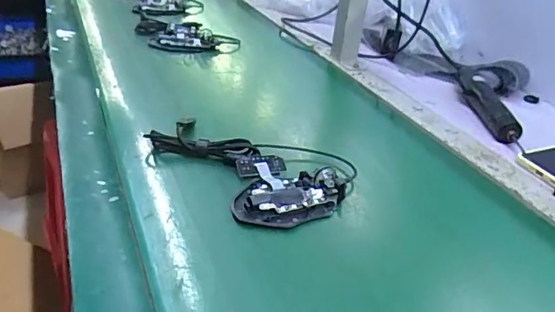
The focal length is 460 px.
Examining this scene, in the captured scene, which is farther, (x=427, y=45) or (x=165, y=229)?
(x=427, y=45)

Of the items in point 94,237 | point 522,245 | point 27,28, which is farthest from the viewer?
point 27,28

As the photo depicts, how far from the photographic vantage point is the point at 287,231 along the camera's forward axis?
1.377 feet

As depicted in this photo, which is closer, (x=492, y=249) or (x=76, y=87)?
(x=492, y=249)

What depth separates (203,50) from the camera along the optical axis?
79.9 centimetres

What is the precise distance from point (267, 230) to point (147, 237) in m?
0.10

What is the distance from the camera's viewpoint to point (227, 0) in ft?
3.94

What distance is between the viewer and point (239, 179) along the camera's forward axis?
1.547 feet

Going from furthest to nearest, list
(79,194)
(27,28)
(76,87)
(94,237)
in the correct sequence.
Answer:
1. (27,28)
2. (76,87)
3. (79,194)
4. (94,237)

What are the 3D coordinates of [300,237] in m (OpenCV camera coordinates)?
(0.021, 0.075, 0.421)

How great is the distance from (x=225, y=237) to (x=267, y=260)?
0.04m

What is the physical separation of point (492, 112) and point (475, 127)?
2.9 cm

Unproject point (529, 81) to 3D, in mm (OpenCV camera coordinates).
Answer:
(421, -125, 770)

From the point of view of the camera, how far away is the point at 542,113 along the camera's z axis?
28.45 inches

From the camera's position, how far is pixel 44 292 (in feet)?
2.94

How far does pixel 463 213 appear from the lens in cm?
55.8

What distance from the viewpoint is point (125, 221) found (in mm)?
402

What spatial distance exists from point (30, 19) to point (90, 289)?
1.49m

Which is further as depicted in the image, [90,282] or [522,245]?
[522,245]

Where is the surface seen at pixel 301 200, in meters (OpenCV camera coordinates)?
(0.022, 0.043, 0.438)

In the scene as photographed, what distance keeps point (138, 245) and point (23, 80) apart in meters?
1.23

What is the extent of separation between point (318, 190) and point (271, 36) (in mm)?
632

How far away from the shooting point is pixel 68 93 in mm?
595
